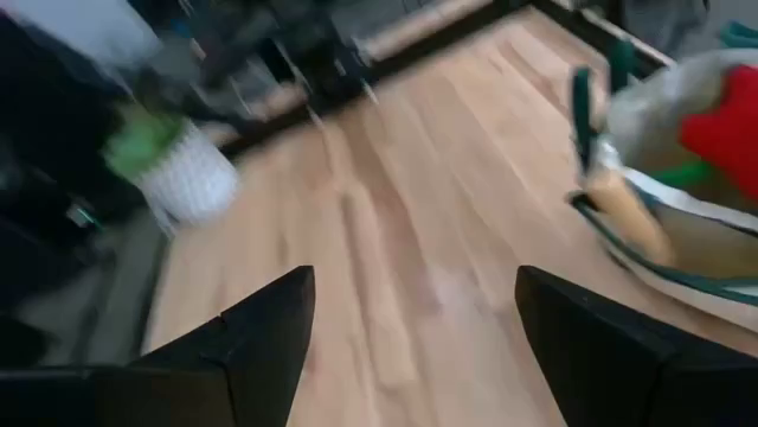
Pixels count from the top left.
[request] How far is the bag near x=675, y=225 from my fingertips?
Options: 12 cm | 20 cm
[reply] 20 cm
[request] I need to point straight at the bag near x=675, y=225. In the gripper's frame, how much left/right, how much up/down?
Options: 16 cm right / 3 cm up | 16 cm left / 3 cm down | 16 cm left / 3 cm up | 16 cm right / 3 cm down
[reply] 16 cm right / 3 cm down
